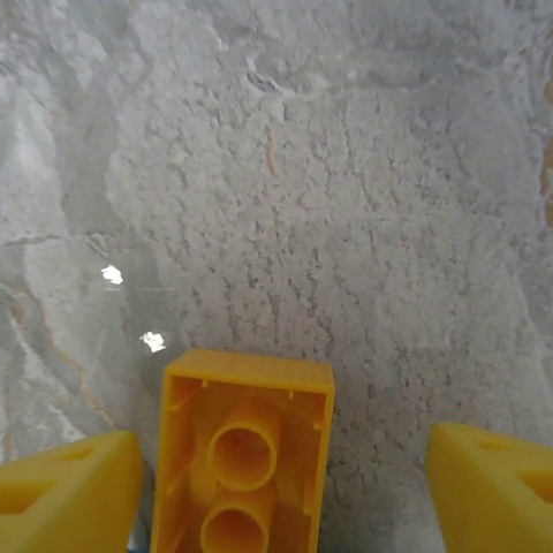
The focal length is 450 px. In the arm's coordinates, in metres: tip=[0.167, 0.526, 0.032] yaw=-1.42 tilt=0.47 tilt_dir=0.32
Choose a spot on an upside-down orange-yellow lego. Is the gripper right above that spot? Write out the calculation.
Upside-down orange-yellow lego: pixel (243, 462)
Where the gripper would land: (283, 447)
Offset right in the image: about -0.007 m
Offset up in the image: about 0.000 m
Image right, in the arm's axes = (cos(yaw), sin(yaw)) = (cos(-1.42), sin(-1.42)) = (0.150, -0.989)
Image up, in the arm's axes = (-sin(yaw), cos(yaw)) = (0.989, 0.150)
Move = offset right * image right + offset up * image up = -0.007 * (0.150, -0.989) + 0.000 * (0.989, 0.150) = (-0.001, 0.007) m
New position = tip + move = (0.167, 0.526) + (-0.001, 0.007) = (0.166, 0.533) m
Distance to move = sqrt((-0.001)^2 + 0.007^2) = 0.007 m
Lined up (within 0.02 m)? 0.007 < 0.02, so yes
